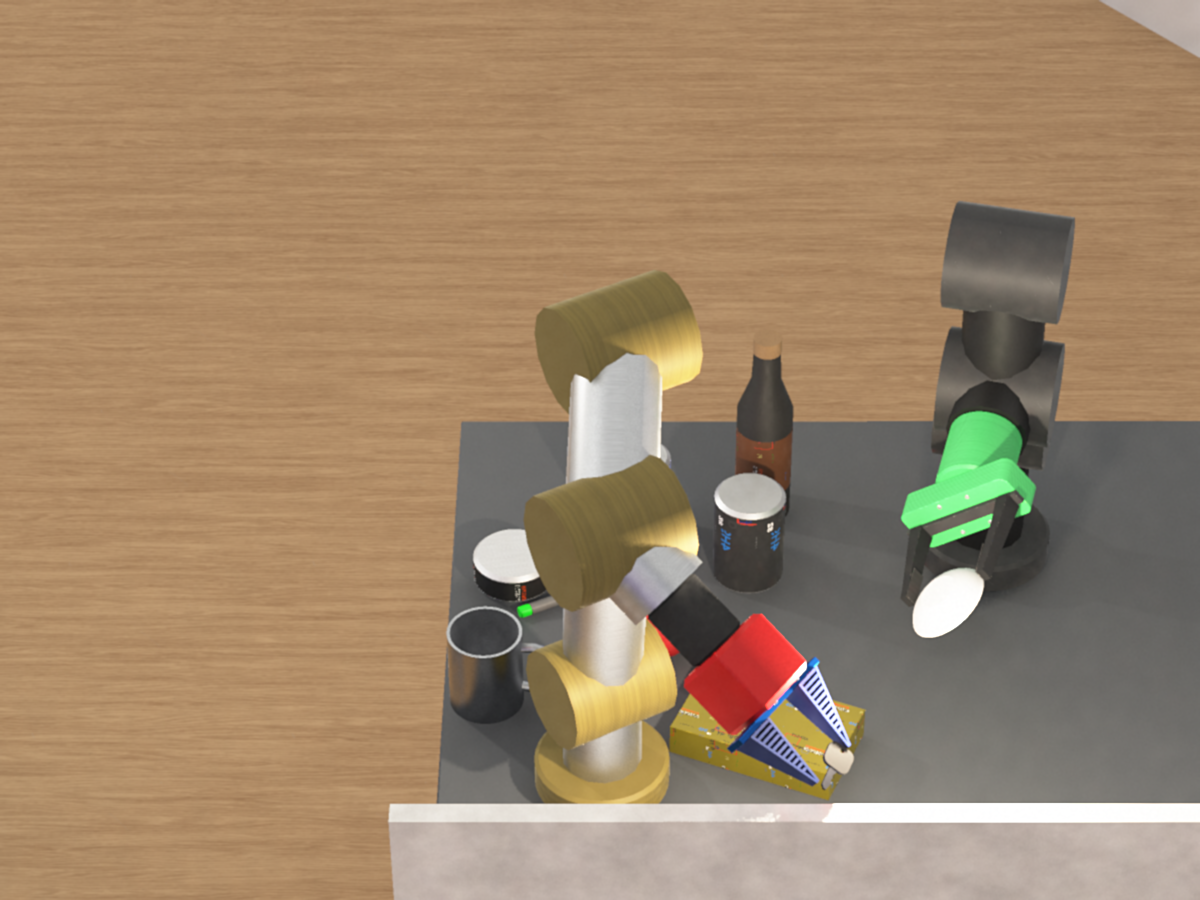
Query: Quick one: depth of the mug at (x=486, y=665), in m?
Result: 3.01 m
Query: I'm wondering how far the can at (x=748, y=533) is from the mug at (x=486, y=665). I need it in m.
Result: 0.33 m
Query: Find the depth of the spot at pixel (x=598, y=313). I need it in m.
Result: 2.58 m
Query: Let me know the depth of the can at (x=748, y=533). I need it in m.
Result: 3.15 m
